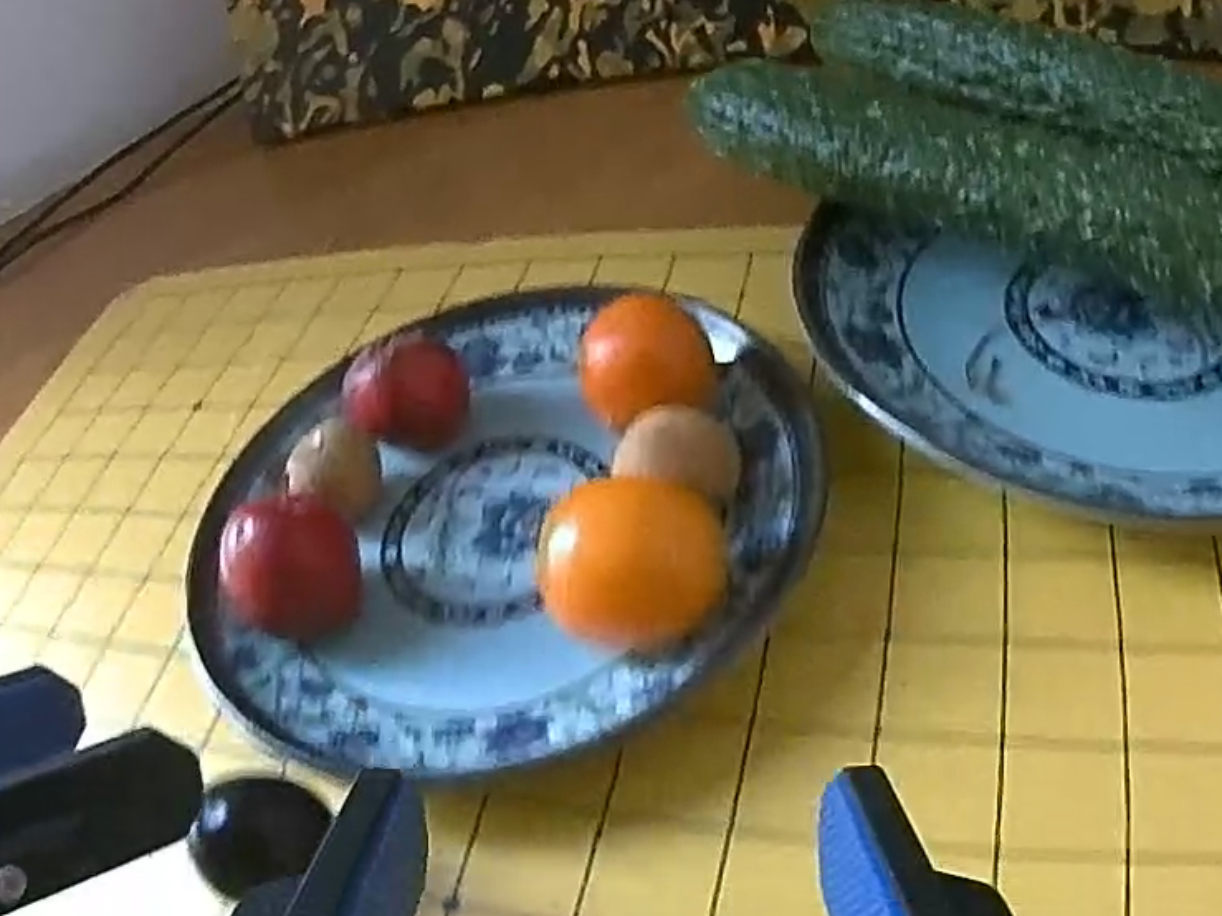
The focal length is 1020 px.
- Measured horizontally, which is nearer the right border of the photo: the wrinkled red fruit at <290, 549> or the orange at <629, 564>?
- the orange
- To make space for a caption beside the orange at <629, 564>, away from the wrinkled red fruit at <290, 549>, should the image be padded on the right or left edge?
- right
